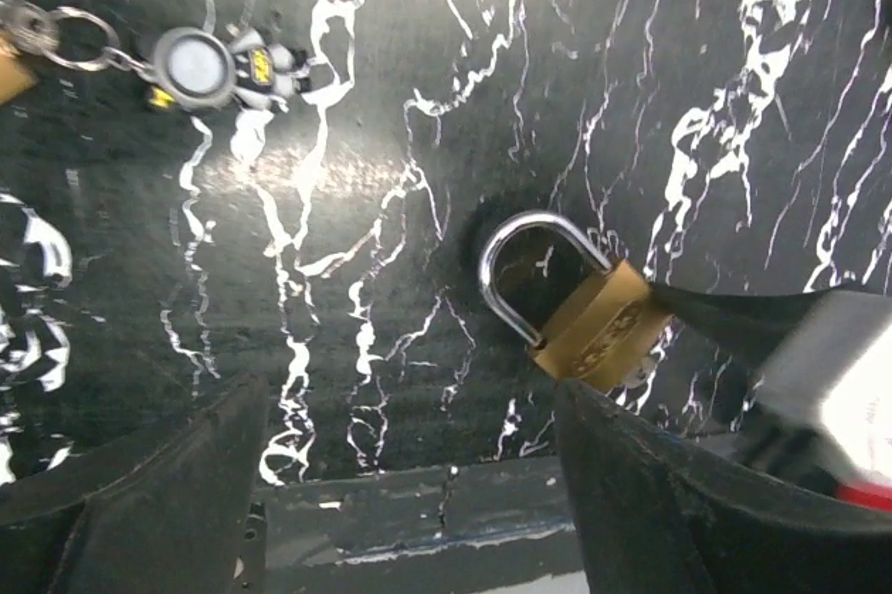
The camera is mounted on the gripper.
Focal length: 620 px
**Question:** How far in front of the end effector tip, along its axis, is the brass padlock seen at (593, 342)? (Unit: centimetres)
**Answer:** 10.6

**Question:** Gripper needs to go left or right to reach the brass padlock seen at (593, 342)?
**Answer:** right

